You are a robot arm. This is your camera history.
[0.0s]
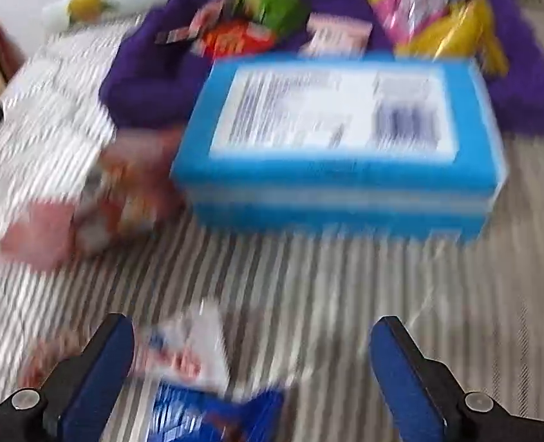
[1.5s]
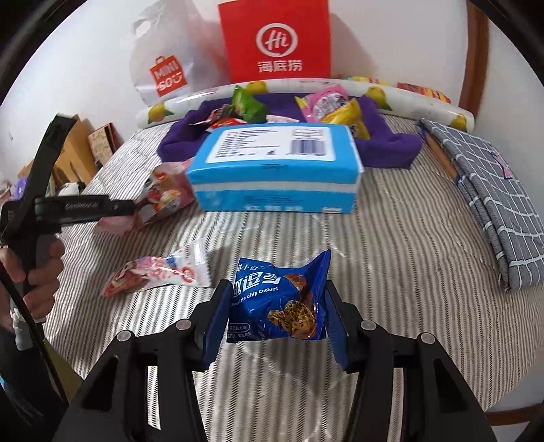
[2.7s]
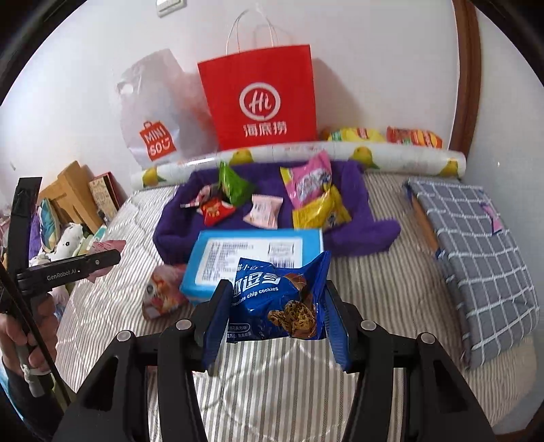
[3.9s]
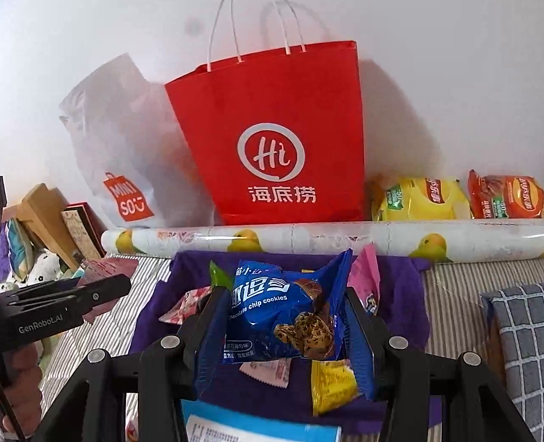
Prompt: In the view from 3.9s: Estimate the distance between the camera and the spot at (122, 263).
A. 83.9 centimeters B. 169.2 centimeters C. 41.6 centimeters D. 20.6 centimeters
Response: D

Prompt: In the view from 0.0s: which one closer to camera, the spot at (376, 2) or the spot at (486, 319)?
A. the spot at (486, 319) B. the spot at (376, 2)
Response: A

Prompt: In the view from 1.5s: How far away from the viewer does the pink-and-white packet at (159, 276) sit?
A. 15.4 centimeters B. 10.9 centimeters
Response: A

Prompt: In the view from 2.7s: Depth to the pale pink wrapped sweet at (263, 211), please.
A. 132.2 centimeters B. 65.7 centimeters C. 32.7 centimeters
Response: C

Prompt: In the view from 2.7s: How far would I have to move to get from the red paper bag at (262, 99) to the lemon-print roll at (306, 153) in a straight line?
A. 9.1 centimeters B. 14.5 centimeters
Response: B

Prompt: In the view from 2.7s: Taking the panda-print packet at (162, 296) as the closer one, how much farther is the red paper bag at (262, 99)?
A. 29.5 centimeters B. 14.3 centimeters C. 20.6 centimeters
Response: B

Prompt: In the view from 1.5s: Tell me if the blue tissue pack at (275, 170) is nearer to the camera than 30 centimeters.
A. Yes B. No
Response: A

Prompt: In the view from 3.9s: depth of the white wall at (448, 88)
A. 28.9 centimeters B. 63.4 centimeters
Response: A

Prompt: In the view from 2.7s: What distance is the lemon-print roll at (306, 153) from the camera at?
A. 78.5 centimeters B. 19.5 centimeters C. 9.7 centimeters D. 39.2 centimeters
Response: D

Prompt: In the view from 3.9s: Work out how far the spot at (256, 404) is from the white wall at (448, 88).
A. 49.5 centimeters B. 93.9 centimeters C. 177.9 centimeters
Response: A

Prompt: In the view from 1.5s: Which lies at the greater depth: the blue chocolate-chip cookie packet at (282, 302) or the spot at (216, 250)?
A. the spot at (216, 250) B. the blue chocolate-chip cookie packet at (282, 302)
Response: A

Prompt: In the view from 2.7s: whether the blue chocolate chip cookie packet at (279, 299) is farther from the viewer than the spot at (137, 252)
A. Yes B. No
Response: B

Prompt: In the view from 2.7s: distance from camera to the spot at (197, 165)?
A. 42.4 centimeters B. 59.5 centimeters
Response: A

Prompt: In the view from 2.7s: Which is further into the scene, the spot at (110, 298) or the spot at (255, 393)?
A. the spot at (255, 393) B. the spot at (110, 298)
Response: B

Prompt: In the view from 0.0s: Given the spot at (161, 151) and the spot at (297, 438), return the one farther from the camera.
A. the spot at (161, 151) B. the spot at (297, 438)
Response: A

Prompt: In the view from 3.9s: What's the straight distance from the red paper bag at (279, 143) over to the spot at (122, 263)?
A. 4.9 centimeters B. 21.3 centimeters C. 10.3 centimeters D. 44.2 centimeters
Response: B

